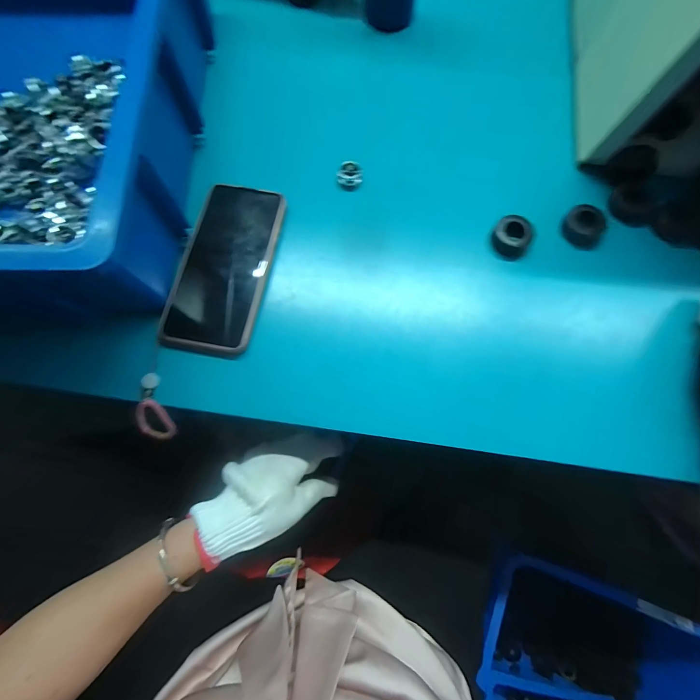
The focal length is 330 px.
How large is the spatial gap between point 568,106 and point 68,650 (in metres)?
0.697

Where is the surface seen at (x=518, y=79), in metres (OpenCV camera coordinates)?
(0.206, -0.331, 0.409)

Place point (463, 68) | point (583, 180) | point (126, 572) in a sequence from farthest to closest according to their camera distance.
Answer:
point (463, 68)
point (583, 180)
point (126, 572)

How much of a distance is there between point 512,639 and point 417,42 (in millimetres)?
1295

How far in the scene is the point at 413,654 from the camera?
33.5 centimetres

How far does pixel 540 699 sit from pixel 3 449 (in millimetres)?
1186

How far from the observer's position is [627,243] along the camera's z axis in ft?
1.094

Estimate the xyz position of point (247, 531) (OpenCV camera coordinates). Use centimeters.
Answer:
(-9.0, 16.1, 29.6)

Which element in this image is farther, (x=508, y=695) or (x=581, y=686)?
(x=581, y=686)

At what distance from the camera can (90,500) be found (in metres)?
0.749

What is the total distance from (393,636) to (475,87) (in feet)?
2.103

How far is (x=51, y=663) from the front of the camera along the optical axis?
0.247 metres

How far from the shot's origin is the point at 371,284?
32.3 centimetres

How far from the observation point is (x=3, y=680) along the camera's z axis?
0.237m

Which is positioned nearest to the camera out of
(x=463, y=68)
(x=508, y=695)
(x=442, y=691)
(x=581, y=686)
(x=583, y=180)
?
(x=442, y=691)

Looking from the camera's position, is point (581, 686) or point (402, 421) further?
point (581, 686)

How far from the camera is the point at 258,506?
296mm

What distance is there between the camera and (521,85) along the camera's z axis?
0.406 metres

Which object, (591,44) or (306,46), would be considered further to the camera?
(306,46)

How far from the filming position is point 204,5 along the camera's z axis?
15.92 inches

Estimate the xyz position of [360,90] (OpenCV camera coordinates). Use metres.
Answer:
(0.014, -0.346, 0.446)

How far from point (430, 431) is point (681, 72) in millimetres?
360

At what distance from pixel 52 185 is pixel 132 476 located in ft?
2.265
